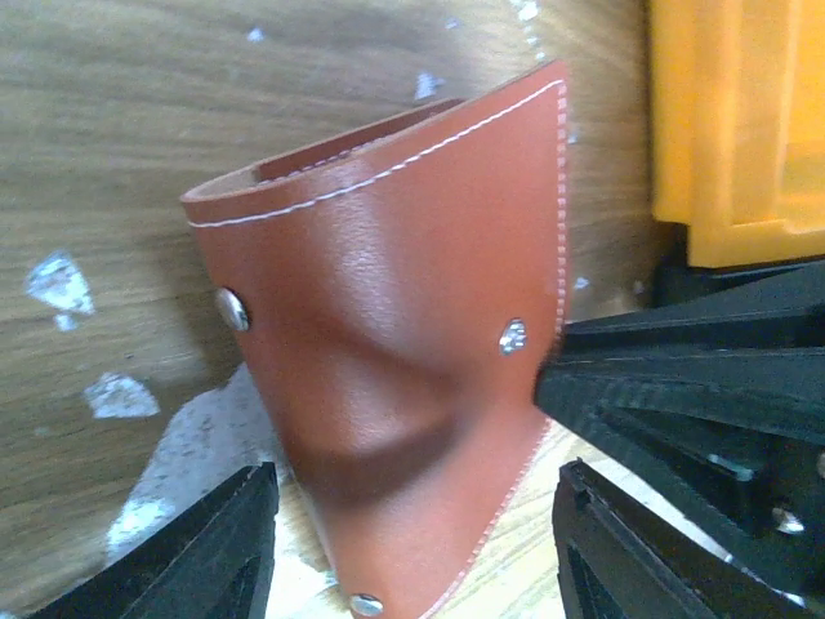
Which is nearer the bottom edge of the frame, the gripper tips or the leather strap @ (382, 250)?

The gripper tips

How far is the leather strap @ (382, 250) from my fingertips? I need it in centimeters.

Roughly 4.9cm

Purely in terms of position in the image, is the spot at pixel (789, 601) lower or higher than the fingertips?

Lower

